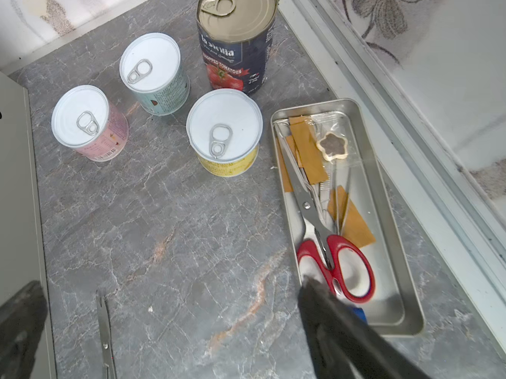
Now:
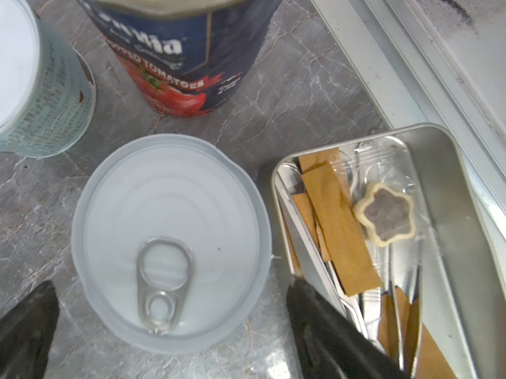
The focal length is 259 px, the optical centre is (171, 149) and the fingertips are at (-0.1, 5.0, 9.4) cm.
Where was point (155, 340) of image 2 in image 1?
[214, 160]
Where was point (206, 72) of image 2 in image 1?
[242, 66]
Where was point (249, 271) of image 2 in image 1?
[254, 137]
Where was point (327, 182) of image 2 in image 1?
[303, 130]
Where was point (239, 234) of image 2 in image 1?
[250, 124]
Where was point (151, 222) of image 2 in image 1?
[217, 119]
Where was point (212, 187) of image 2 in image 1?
[241, 107]
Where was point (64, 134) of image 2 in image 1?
[176, 101]
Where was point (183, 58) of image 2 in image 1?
[234, 58]
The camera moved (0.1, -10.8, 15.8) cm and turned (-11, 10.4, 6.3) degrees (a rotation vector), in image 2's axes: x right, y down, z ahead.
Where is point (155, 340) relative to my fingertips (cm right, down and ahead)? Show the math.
Same point in image 1: (214, 160)
Lens distortion: small
Without the rotation = (214, 160) rotated by (11, -10.4, -6.3) degrees = (165, 108)
Disparity in y = 108 - 340 = -232 px
Pixels from centre = 108 - 149 = -41 px
Depth = (focal length * move down - pixels from centre * move ahead) / disparity = (259 * (-10.8) - (-41) * 15.8) / (-232) = (-2797.2 - (-647.8)) / (-232) = -2149.4 / (-232) = 9.3 cm
Right of the camera ~ -0.6 cm
Down from the camera ~ 6.4 cm
From the fingertips = (right, down, depth) - fingertips = (-0.6, 6.4, 9.3) - (-0.1, 5.0, 9.4) = (-0.5, 1.4, -0.1) cm
If I closed now, would that point be between the fingertips? maybe
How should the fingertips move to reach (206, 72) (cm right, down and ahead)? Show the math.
Same point in image 1: (242, 66)
Lens distortion: small, but non-square pixels can throw off triangulation
Estimated depth ~ 9.4 cm
Right of the camera ~ 1.2 cm
Down from the camera ~ -2.6 cm
From the fingertips = (right, down, depth) - fingertips = (1.2, -2.6, 9.4) - (-0.1, 5.0, 9.4) = (1.3, -7.6, 0.0) cm
If I closed now, would that point be between the fingertips? no
